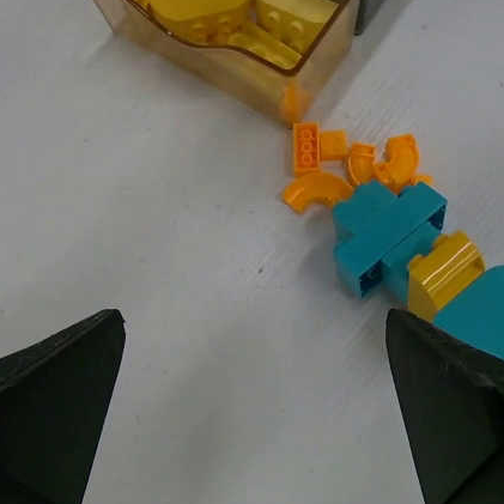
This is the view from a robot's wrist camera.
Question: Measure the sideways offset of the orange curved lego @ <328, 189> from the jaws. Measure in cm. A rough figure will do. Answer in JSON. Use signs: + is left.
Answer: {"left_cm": -4}

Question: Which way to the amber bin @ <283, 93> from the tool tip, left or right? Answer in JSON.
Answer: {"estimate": "right"}

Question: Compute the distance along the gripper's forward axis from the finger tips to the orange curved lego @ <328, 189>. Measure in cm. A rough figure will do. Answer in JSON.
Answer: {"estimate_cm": 13}

